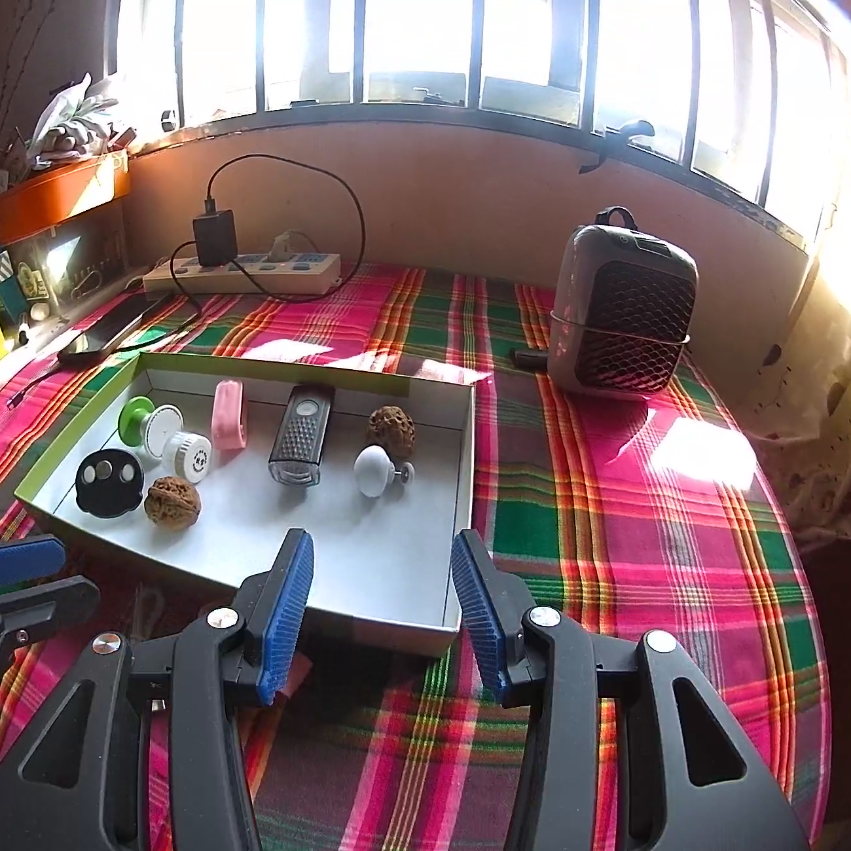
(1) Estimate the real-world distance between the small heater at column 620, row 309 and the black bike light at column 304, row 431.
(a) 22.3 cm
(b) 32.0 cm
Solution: (a) 22.3 cm
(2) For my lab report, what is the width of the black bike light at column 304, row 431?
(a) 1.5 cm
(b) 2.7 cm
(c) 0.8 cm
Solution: (b) 2.7 cm
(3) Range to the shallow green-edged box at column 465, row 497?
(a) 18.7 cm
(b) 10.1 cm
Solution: (a) 18.7 cm
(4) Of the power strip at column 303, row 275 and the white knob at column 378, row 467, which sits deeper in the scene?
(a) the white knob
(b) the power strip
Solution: (b) the power strip
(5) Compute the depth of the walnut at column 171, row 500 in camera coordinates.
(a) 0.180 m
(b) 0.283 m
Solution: (a) 0.180 m
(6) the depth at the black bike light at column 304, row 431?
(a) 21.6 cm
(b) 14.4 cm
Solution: (a) 21.6 cm
